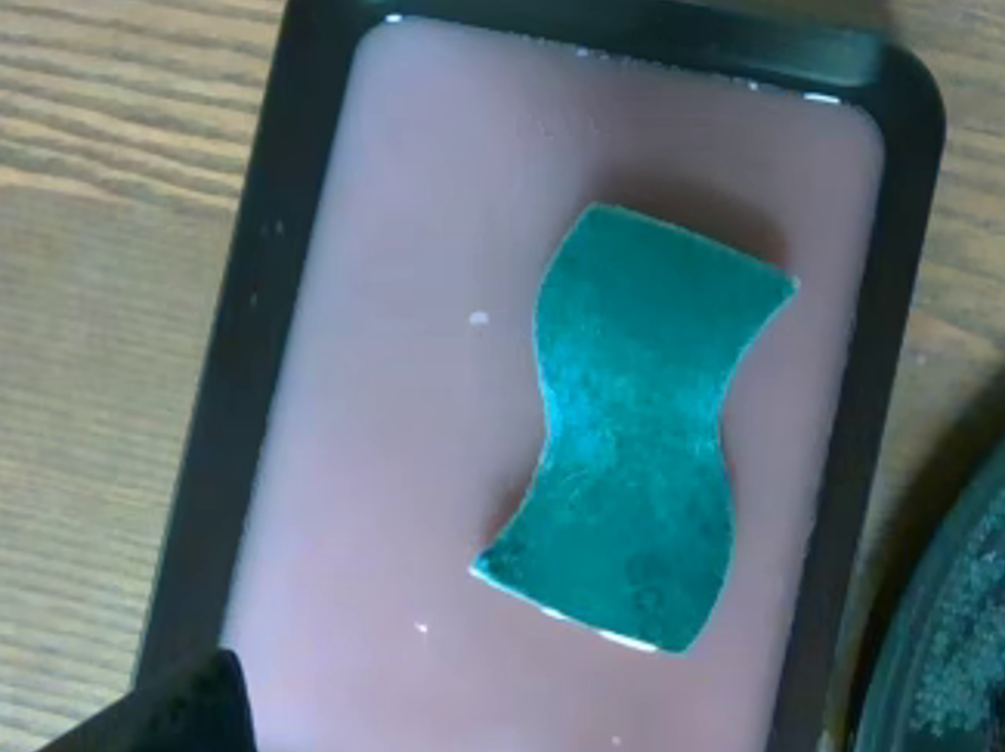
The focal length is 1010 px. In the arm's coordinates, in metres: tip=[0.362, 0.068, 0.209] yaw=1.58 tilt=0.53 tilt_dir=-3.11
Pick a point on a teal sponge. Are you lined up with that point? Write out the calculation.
Teal sponge: at (641, 425)
Going straight down, the gripper lands at: (627, 519)
Offset right in the image ≈ 0.004 m
Offset up in the image ≈ 0.027 m
Image right, in the arm's axes = (cos(yaw), sin(yaw)) = (cos(1.58), sin(1.58)) = (-0.009, 1.000)
Image up, in the arm's axes = (-sin(yaw), cos(yaw)) = (-1.000, -0.009)
Move = offset right * image right + offset up * image up = 0.004 * (-0.009, 1.000) + 0.027 * (-1.000, -0.009) = (-0.027, 0.004) m
Goal = tip + move = (0.362, 0.068) + (-0.027, 0.004) = (0.335, 0.072) m
Distance to move = sqrt((-0.027)^2 + 0.004^2) = 0.027 m
Lined up (within 0.02 m)? 0.027 >= 0.02, so no
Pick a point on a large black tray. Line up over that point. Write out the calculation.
Large black tray: at (855, 413)
Going straight down, the gripper lands at: (627, 519)
Offset right in the image ≈ 0.068 m
Offset up in the image ≈ 0.030 m
Image right, in the arm's axes = (cos(yaw), sin(yaw)) = (cos(1.58), sin(1.58)) = (-0.009, 1.000)
Image up, in the arm's axes = (-sin(yaw), cos(yaw)) = (-1.000, -0.009)
Move = offset right * image right + offset up * image up = 0.068 * (-0.009, 1.000) + 0.030 * (-1.000, -0.009) = (-0.031, 0.068) m
Goal = tip + move = (0.362, 0.068) + (-0.031, 0.068) = (0.331, 0.136) m
Distance to move = sqrt((-0.031)^2 + 0.068^2) = 0.075 m
Lined up before moving (within 0.02 m)? 0.075 >= 0.02, so no
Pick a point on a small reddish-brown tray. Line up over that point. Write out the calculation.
Small reddish-brown tray: at (258, 416)
Going straight down, the gripper lands at: (627, 519)
Offset right in the image ≈ -0.113 m
Offset up in the image ≈ 0.028 m
Image right, in the arm's axes = (cos(yaw), sin(yaw)) = (cos(1.58), sin(1.58)) = (-0.009, 1.000)
Image up, in the arm's axes = (-sin(yaw), cos(yaw)) = (-1.000, -0.009)
Move = offset right * image right + offset up * image up = -0.113 * (-0.009, 1.000) + 0.028 * (-1.000, -0.009) = (-0.027, -0.113) m
Goal = tip + move = (0.362, 0.068) + (-0.027, -0.113) = (0.335, -0.045) m
Distance to move = sqrt((-0.027)^2 + (-0.113)^2) = 0.116 m
Lined up before moving (within 0.02 m)? 0.116 >= 0.02, so no
